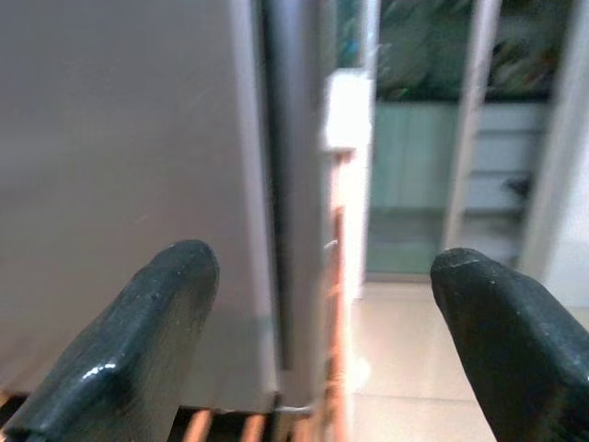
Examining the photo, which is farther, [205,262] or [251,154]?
[251,154]

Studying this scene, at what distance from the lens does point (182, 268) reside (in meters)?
0.080

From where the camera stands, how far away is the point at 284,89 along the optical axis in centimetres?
22.1

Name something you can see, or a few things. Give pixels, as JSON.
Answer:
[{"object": "fridge", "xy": [119, 166]}]

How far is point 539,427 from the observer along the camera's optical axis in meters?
0.062

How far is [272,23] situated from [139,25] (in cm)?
7.6

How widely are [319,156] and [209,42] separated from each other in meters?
0.094

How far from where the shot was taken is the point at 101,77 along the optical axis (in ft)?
0.749

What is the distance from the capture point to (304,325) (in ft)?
0.976

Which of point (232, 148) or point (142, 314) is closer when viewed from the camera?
point (142, 314)

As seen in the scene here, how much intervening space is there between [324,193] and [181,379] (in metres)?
0.196

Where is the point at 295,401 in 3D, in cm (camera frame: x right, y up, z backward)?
(-0.1, -16.4, -34.1)

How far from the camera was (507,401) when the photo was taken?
7.1 centimetres

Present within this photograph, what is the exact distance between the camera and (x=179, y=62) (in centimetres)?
21.9

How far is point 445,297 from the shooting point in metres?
0.094

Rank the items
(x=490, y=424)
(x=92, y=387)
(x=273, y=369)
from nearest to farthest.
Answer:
1. (x=92, y=387)
2. (x=490, y=424)
3. (x=273, y=369)

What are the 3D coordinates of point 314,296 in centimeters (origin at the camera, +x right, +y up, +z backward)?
(1.3, -5.8, -28.8)

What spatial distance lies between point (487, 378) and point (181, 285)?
66 millimetres
